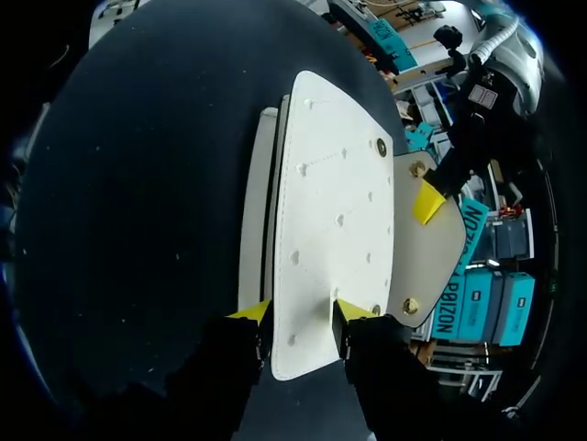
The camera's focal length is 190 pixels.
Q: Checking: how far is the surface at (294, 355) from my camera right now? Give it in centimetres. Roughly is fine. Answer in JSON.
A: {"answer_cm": 10}
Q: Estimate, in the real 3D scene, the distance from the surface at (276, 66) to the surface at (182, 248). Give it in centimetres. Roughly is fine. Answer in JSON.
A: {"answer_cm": 23}
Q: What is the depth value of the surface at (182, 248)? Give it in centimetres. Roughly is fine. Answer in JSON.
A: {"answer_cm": 11}
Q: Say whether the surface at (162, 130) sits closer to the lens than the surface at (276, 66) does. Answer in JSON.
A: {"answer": true}
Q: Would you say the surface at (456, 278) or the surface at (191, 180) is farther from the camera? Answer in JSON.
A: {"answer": "surface at (456, 278)"}
